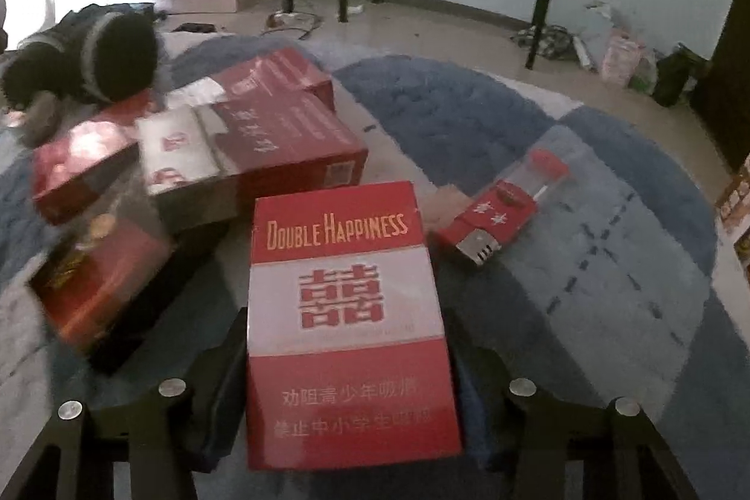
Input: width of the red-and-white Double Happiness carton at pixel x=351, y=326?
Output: 5 cm.
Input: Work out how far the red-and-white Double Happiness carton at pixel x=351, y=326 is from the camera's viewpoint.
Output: 9 cm.
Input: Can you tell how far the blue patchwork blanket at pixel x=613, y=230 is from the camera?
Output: 16 cm.
